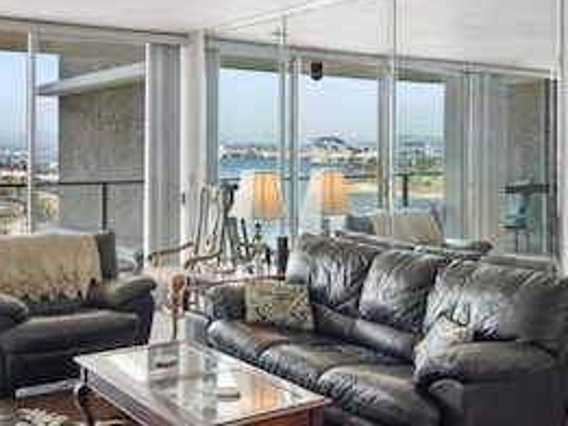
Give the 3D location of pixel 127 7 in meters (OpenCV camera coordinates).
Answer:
(-1.12, -1.47, 6.27)

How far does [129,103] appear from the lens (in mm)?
7872

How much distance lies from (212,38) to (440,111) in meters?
2.97

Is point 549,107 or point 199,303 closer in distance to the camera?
point 549,107

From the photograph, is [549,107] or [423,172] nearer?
[549,107]

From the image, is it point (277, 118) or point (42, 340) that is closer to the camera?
point (42, 340)

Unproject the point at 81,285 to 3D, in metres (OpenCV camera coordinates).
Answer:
(-1.36, 0.50, 5.70)

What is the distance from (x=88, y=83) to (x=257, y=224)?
2.19m

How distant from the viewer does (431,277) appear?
4480 mm

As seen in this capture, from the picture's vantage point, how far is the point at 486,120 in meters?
4.67

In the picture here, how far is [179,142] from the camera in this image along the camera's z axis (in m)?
7.76

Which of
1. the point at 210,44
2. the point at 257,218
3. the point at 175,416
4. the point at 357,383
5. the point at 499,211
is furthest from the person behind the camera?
the point at 210,44

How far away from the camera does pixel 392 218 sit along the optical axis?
5328 mm

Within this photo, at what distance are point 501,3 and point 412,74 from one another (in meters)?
0.79

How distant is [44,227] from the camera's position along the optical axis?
7.25m

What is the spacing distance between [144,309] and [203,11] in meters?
2.30

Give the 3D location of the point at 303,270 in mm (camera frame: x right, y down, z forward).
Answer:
(128, 373, 5335)

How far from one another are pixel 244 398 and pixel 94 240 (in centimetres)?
294

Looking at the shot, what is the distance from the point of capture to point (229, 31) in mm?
7105

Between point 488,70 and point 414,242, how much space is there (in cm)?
114

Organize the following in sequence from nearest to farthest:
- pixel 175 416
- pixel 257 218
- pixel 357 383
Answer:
1. pixel 175 416
2. pixel 357 383
3. pixel 257 218

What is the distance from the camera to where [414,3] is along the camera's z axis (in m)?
5.00

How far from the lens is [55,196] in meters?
7.38
